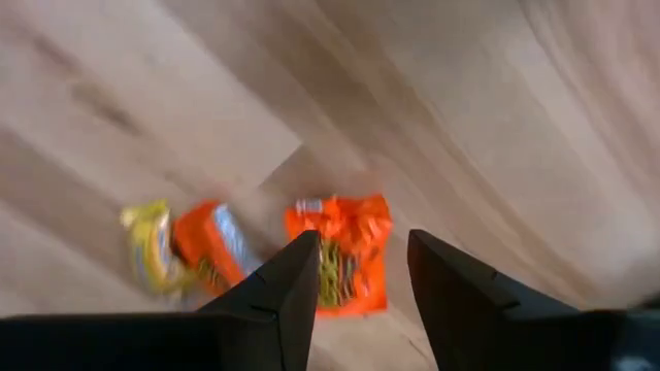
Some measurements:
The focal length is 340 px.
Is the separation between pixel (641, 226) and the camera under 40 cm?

Yes.

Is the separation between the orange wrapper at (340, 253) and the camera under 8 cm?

No.

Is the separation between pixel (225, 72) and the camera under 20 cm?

Yes.

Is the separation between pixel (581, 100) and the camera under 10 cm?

No.

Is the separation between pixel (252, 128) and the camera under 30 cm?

Yes.

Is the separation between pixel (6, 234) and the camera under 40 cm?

Yes.

